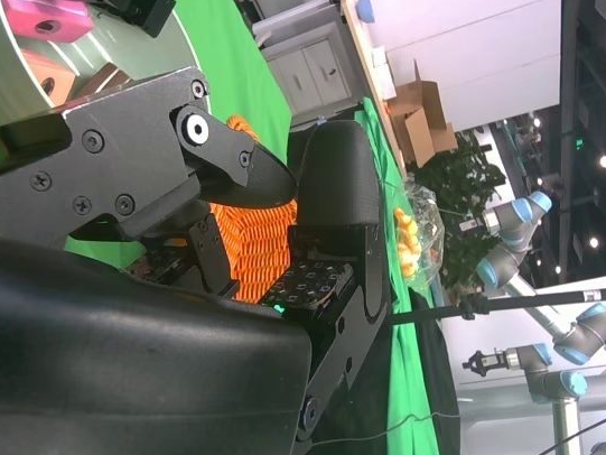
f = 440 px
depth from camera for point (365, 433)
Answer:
Estimated at 0.85 metres.
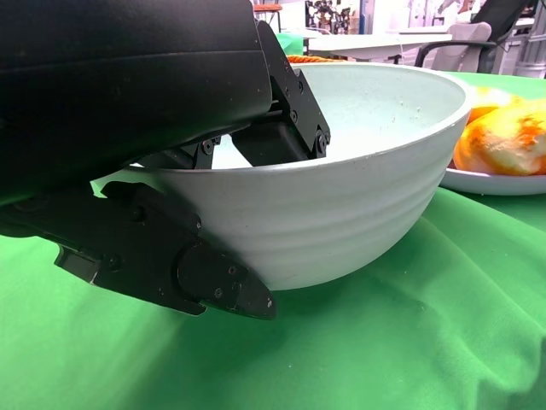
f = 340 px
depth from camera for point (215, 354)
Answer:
Estimated at 0.15 metres.
